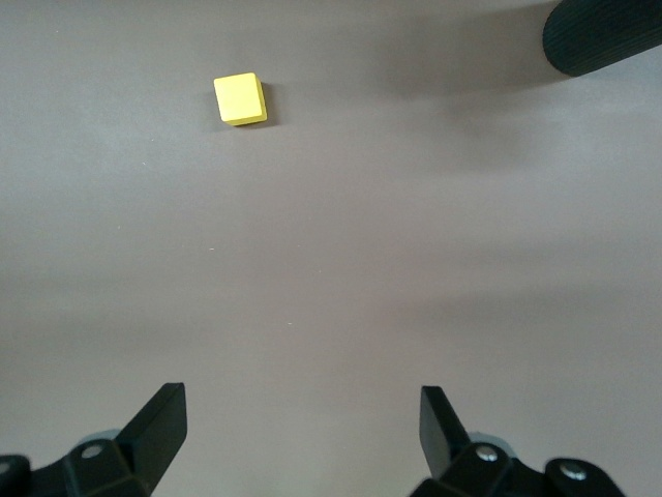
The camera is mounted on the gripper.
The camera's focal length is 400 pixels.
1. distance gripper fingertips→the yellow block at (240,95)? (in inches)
15.9
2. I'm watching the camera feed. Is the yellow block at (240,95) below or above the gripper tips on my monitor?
above
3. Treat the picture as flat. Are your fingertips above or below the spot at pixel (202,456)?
above
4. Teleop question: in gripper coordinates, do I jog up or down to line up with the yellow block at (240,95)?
up
